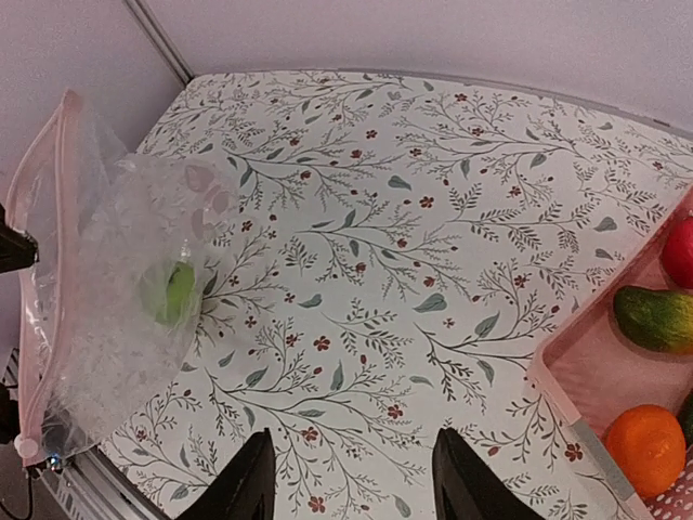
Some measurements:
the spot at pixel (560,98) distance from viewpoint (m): 0.44
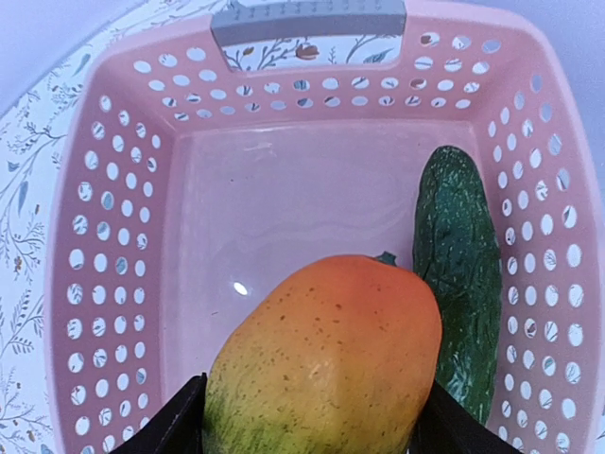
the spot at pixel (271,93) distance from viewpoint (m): 0.16
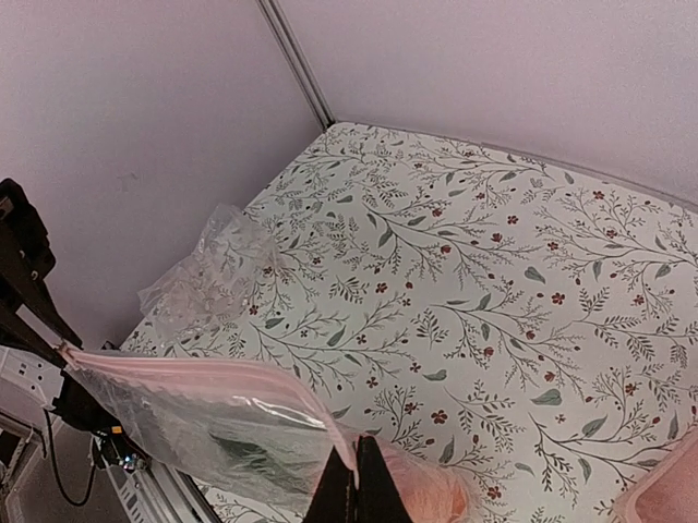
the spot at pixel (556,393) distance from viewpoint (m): 0.34
